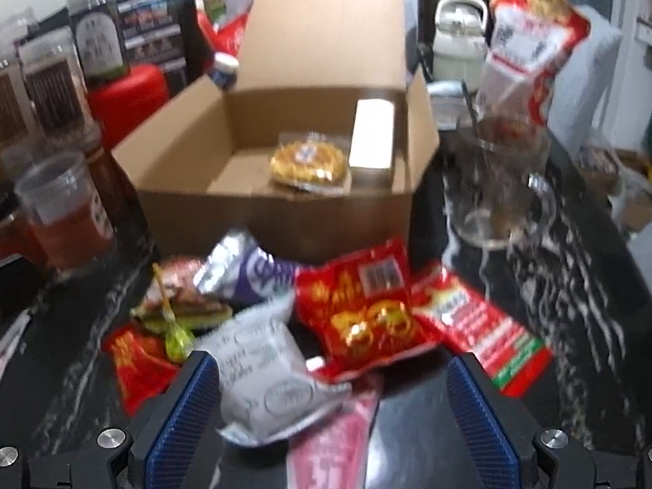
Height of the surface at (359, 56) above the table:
11.6 centimetres.
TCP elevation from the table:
13.0 centimetres.
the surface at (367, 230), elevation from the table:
5.2 centimetres.
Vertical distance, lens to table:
24.3 centimetres.
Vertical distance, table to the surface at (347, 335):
3.4 centimetres.
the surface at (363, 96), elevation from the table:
7.4 centimetres.
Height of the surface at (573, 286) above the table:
0.0 centimetres.
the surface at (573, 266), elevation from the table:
0.0 centimetres.
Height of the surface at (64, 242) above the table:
4.6 centimetres.
